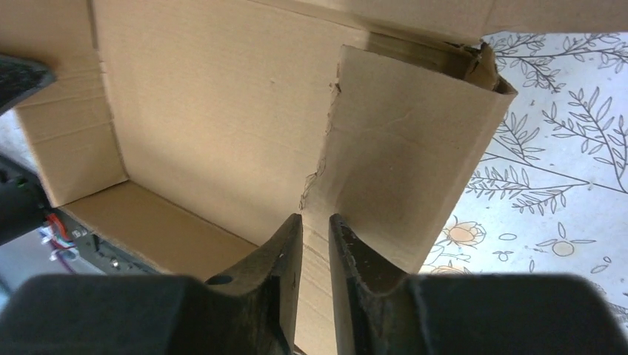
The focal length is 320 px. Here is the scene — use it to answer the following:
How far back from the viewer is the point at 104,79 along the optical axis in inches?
9.88

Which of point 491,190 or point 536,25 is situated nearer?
point 536,25

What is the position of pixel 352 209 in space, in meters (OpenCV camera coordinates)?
(0.016, 0.013, 0.142)

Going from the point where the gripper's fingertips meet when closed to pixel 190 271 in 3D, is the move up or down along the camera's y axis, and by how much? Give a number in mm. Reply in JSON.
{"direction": "down", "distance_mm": 48}

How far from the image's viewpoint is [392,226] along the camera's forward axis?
13.5cm

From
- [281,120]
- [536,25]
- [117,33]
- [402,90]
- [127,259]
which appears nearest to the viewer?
[536,25]

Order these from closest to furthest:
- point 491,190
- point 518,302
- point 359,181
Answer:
point 518,302
point 359,181
point 491,190

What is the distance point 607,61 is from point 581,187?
0.185ft

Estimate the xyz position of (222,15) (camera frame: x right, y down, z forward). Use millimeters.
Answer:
(-56, -98, 188)

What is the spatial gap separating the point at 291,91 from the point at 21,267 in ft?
2.173

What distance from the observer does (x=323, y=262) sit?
164 mm

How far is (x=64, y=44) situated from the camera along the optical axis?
0.221 meters

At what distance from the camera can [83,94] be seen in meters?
0.246

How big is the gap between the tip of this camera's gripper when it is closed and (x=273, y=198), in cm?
8.9

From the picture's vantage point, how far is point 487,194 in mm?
170

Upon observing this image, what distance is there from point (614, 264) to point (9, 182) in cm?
56.0

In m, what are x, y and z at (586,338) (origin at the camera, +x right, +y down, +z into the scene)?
(0.025, 0.015, 0.030)

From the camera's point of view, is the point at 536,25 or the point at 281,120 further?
the point at 281,120

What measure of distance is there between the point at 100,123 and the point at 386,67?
257 mm

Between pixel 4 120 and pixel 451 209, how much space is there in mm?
480

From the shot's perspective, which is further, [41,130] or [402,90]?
[41,130]

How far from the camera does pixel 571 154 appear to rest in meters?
0.146

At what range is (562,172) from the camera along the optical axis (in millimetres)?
150

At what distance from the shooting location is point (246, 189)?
0.241 m

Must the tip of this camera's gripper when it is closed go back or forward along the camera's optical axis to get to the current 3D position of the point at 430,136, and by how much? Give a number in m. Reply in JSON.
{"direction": "back", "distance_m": 0.036}

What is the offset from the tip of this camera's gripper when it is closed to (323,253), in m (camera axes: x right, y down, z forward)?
(0.004, 0.018, 0.013)
